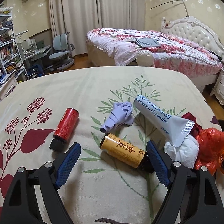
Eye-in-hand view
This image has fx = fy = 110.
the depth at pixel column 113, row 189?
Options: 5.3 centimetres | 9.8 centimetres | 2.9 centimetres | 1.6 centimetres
9.8 centimetres
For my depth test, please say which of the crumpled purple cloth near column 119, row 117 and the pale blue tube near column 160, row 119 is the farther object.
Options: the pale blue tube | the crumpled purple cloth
the crumpled purple cloth
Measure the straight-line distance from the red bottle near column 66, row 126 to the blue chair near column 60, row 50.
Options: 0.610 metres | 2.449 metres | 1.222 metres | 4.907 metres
2.449 metres
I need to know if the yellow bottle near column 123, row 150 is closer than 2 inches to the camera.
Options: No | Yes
No
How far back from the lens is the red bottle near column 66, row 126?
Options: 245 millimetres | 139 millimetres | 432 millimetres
139 millimetres
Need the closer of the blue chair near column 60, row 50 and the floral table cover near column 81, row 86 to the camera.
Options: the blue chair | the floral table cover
the floral table cover
